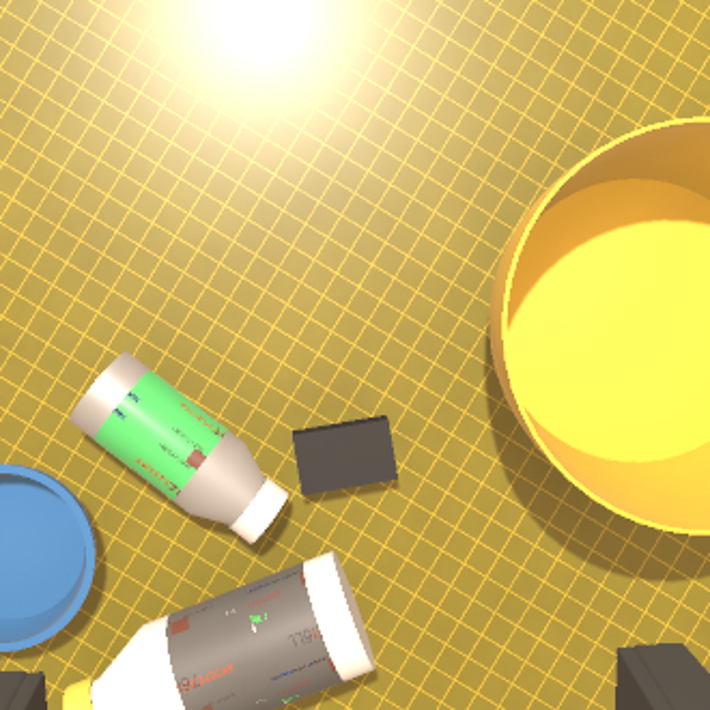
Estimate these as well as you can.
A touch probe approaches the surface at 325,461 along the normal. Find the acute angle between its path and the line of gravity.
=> About 0 deg.
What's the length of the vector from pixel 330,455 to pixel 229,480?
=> About 53 mm.
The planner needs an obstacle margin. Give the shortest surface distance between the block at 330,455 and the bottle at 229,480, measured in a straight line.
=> About 6 mm.
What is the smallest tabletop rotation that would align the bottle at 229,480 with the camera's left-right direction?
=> About 38 deg.
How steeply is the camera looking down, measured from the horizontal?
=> About 86 deg.
